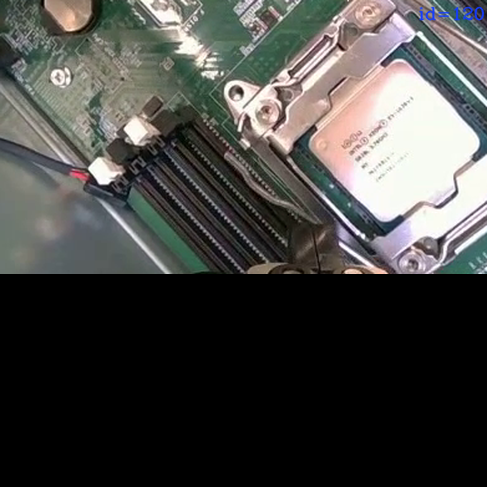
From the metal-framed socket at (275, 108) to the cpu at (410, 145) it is 4cm.
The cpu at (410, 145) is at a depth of 15cm.
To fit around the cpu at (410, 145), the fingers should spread 4cm.
